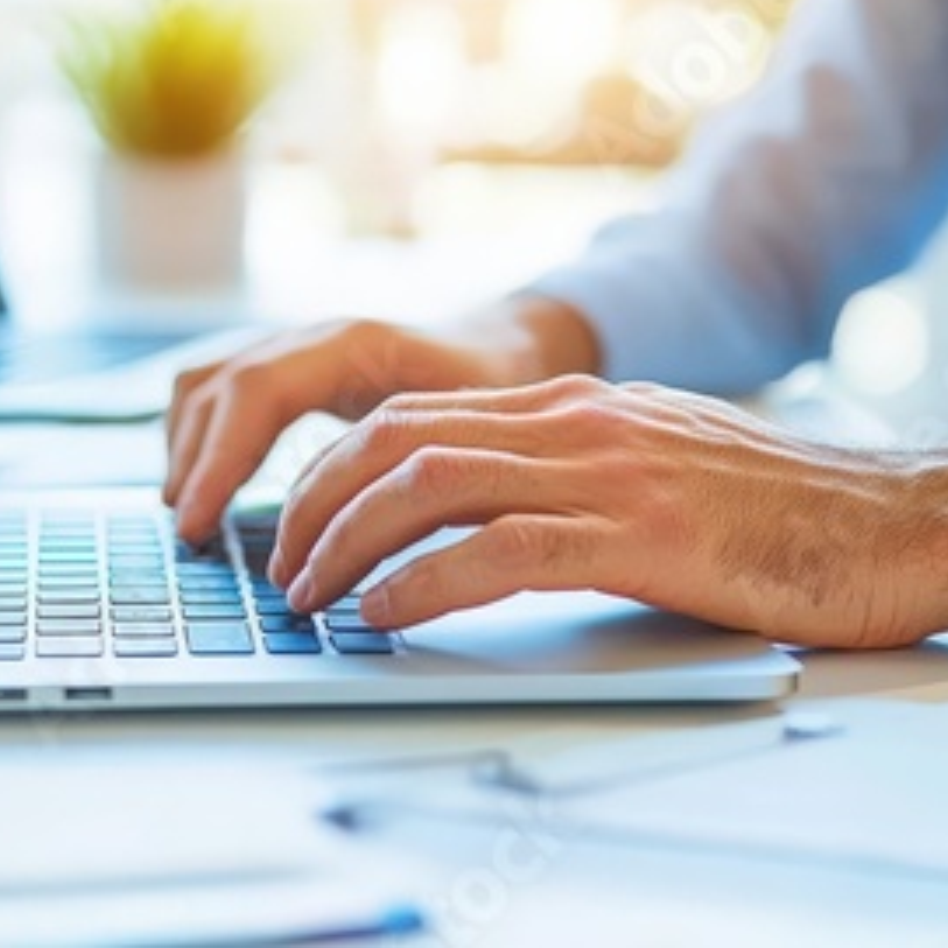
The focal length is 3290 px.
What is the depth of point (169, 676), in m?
0.785
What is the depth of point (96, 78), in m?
1.605
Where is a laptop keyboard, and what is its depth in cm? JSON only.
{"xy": [99, 589], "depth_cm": 86.7}
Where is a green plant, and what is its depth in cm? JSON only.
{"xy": [169, 75], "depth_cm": 159.0}
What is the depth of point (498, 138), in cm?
199.4
